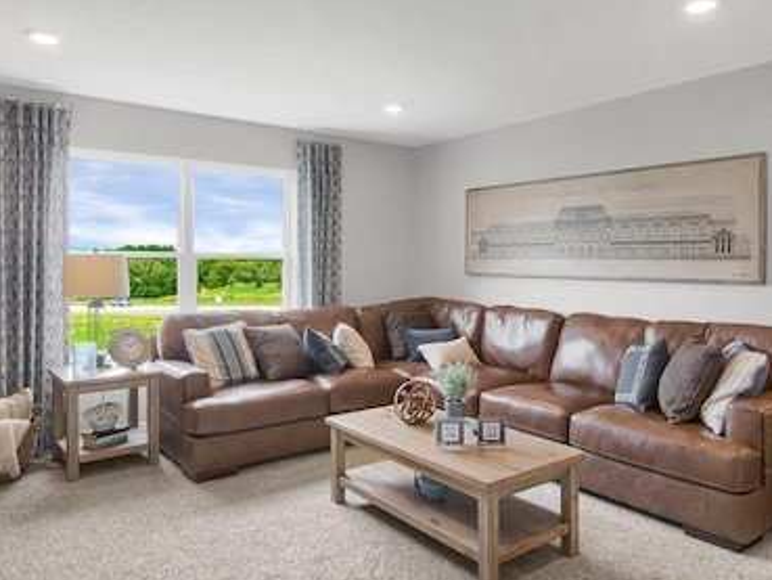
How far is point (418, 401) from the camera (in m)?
3.320
